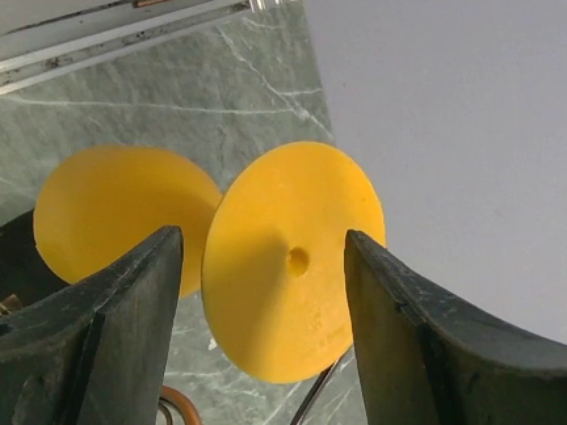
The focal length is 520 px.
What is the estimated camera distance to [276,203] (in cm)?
15.6

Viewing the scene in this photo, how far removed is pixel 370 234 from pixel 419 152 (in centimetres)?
45.0

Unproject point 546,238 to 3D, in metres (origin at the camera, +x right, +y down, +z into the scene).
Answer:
(0.271, 0.026, 0.539)

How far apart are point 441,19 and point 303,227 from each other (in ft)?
1.39

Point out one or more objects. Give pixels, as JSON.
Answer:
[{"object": "yellow bowl", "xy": [110, 211]}]

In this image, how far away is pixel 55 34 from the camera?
0.43 meters

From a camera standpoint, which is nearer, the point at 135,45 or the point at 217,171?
the point at 135,45

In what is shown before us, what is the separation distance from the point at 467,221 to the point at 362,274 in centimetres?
51.2

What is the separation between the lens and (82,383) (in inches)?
3.08

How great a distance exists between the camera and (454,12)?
0.49 metres

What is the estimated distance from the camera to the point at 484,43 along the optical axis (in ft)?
1.59

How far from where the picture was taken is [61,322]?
0.269 ft

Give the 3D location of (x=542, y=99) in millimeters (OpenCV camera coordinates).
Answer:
(239, -105, 472)

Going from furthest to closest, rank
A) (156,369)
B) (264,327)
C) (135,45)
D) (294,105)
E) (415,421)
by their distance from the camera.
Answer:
(294,105)
(135,45)
(264,327)
(156,369)
(415,421)

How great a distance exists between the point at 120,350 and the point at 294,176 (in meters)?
0.08

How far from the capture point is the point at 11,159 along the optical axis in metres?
0.41

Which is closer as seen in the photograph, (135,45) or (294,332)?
(294,332)

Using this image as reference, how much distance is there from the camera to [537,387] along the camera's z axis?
2.01 inches
